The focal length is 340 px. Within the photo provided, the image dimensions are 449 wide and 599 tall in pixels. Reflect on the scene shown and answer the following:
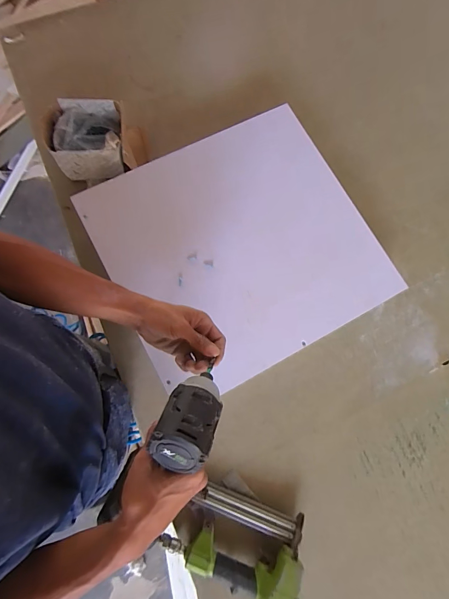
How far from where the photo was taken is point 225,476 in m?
0.627

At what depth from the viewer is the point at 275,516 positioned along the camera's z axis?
0.596 meters

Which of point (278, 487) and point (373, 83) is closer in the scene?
point (278, 487)

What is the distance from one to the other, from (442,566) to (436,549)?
0.029 m

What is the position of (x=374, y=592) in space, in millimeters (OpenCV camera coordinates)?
(268, 522, 603)

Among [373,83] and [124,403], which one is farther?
[373,83]

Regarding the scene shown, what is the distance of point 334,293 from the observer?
2.118 ft

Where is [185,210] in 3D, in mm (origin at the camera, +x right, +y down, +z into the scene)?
(-77, -176, 667)

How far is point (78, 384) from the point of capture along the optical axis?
0.441 meters

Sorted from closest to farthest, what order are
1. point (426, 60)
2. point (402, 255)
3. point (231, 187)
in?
point (231, 187) < point (402, 255) < point (426, 60)

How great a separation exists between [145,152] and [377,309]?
24.16 inches

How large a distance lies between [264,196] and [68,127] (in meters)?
0.419

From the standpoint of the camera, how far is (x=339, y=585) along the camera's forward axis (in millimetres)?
605

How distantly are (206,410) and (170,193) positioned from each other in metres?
0.454

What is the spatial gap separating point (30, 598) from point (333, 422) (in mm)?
522

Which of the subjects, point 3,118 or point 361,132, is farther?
point 3,118

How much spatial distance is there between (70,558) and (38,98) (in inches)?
34.33

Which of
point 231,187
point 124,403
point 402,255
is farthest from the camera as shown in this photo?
point 402,255

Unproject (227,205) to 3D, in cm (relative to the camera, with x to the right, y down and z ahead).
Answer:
(0.6, -18.7, 67.2)

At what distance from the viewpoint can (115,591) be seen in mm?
1182

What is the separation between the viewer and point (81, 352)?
0.507 m

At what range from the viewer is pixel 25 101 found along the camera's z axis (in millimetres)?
761

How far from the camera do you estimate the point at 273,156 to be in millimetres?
683
